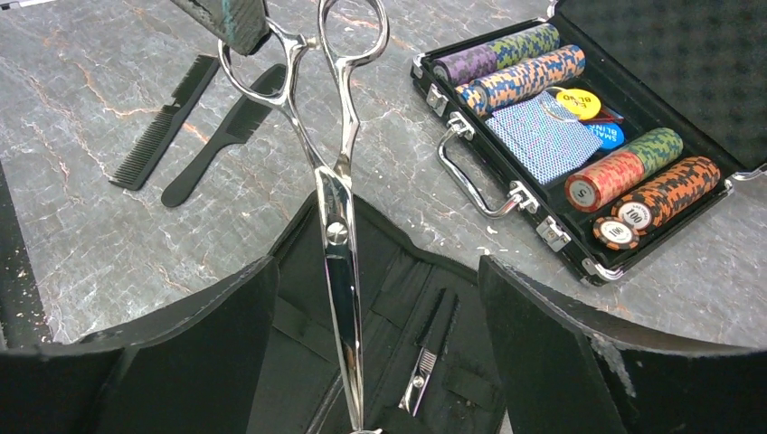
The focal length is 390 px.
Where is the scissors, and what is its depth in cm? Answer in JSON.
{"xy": [334, 221], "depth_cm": 13.1}
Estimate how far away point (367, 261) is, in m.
0.319
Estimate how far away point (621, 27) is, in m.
0.449
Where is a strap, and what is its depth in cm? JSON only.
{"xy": [464, 383], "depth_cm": 28.5}
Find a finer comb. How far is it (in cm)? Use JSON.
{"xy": [128, 178], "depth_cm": 35.0}
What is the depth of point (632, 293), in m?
0.357
